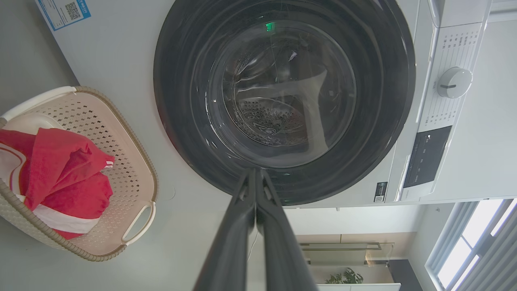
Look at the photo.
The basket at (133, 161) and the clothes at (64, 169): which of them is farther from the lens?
The basket.

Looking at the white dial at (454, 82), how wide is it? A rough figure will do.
5 cm.

